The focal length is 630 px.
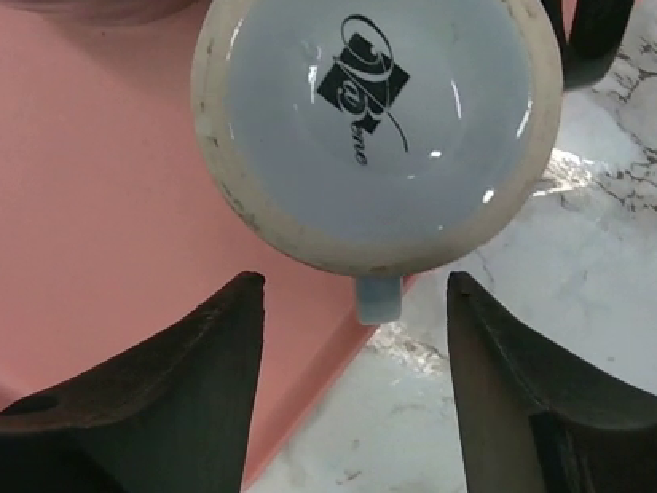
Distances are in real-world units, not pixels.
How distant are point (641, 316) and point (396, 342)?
0.305 feet

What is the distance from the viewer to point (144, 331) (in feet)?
0.74

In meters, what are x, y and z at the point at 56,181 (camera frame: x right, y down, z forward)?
(-0.088, -0.022, 0.209)

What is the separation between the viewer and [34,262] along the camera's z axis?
21.7cm

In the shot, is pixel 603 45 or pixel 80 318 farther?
pixel 80 318

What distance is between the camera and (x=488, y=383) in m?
0.09

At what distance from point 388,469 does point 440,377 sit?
0.04 meters

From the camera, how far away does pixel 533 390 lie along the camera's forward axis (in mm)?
77

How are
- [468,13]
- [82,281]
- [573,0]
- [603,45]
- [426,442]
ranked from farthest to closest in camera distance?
1. [426,442]
2. [82,281]
3. [573,0]
4. [603,45]
5. [468,13]

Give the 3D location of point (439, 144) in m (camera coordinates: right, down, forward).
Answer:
(0.021, -0.019, 0.115)

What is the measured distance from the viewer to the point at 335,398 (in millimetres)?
236

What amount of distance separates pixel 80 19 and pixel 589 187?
175 millimetres

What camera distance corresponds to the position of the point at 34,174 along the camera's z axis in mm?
208

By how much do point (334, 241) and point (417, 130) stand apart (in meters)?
0.03

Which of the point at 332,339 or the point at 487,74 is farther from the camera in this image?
the point at 332,339

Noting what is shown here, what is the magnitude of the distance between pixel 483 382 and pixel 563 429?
0.132 feet

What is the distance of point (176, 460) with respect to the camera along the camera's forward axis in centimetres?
8.9

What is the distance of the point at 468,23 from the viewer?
10.7 cm

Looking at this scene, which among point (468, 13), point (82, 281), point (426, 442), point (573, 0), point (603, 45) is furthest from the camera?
point (426, 442)

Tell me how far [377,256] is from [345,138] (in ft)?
0.07

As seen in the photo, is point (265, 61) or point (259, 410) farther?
point (259, 410)

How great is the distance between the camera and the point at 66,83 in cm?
20.0

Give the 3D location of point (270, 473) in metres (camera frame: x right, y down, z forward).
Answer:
(-0.021, 0.085, 0.245)
